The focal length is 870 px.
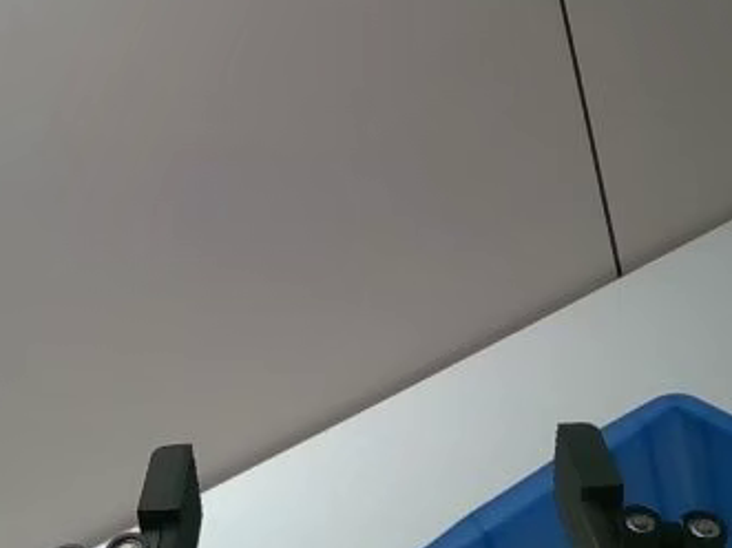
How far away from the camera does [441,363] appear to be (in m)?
0.66

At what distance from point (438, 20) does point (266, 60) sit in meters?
0.13

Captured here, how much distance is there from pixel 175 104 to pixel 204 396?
19.4cm

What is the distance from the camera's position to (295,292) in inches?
23.27

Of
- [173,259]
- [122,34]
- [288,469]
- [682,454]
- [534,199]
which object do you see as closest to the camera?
[682,454]

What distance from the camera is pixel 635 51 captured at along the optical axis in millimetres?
656

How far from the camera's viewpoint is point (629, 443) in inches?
16.67

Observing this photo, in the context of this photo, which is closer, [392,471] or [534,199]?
[392,471]

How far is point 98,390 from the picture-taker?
55.1 centimetres

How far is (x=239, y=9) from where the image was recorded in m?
0.52

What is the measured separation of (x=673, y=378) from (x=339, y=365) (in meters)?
0.22

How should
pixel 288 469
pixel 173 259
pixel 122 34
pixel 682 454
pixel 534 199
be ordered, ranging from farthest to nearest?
pixel 534 199 → pixel 288 469 → pixel 173 259 → pixel 122 34 → pixel 682 454

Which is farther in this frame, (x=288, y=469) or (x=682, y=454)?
(x=288, y=469)

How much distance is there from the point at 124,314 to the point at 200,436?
10.1 cm

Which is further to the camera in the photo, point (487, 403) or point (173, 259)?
point (487, 403)

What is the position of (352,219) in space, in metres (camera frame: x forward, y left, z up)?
(0.595, 0.009, 0.038)

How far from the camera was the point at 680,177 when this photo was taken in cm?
71.0

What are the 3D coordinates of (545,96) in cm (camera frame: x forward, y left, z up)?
(63.4, -13.1, 13.1)

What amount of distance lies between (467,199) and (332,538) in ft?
0.82

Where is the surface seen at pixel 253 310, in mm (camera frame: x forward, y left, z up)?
(582, 75, -23)

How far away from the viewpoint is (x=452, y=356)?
662 millimetres

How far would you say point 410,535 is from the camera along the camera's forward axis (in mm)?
508

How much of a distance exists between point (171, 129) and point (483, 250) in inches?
9.83
